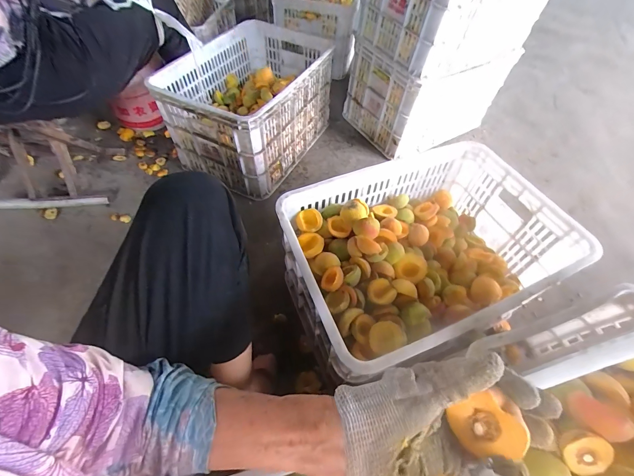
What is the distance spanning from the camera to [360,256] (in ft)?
1.89

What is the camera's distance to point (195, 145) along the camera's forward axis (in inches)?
33.18

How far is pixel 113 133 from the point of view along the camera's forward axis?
100.1 cm

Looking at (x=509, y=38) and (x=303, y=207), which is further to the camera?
(x=509, y=38)

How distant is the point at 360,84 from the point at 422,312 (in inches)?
33.75

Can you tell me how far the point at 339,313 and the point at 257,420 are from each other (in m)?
0.28

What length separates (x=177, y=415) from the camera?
0.25m

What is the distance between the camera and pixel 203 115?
2.380 ft

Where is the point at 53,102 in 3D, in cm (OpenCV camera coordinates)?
(-55.1, -28.4, 60.8)

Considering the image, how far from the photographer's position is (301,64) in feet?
3.42

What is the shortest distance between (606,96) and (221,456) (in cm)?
234.2

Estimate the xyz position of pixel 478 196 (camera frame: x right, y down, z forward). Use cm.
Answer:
(38.9, -10.0, 70.0)

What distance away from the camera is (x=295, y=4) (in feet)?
3.97

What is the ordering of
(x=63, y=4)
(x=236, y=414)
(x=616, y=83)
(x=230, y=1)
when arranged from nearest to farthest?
(x=236, y=414), (x=63, y=4), (x=230, y=1), (x=616, y=83)

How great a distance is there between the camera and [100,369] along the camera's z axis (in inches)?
9.36

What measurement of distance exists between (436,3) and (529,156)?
0.70 m

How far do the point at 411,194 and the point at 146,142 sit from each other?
88.7cm

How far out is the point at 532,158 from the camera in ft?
3.63

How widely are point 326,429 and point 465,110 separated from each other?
1.16m

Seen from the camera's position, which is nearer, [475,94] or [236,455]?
[236,455]

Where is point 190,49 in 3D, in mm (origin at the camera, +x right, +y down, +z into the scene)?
(-335, -501, 774)

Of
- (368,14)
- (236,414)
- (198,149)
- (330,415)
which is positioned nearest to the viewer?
(330,415)

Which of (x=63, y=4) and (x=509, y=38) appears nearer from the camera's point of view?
(x=63, y=4)
